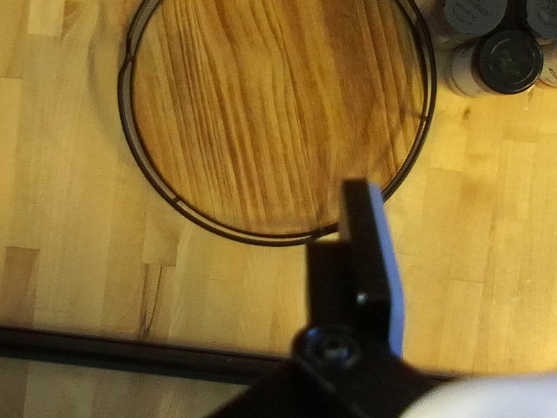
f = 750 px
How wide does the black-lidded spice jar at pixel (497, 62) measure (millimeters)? About 39 mm
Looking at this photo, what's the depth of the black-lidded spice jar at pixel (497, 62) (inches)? About 19.7 in
